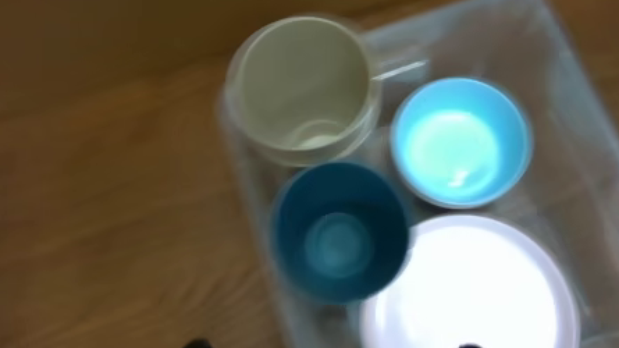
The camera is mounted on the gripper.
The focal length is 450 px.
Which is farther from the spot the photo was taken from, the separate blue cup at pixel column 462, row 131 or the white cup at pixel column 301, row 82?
The separate blue cup
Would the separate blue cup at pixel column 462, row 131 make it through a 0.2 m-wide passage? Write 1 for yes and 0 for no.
1
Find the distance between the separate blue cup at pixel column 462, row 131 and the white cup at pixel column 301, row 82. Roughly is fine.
0.18 m
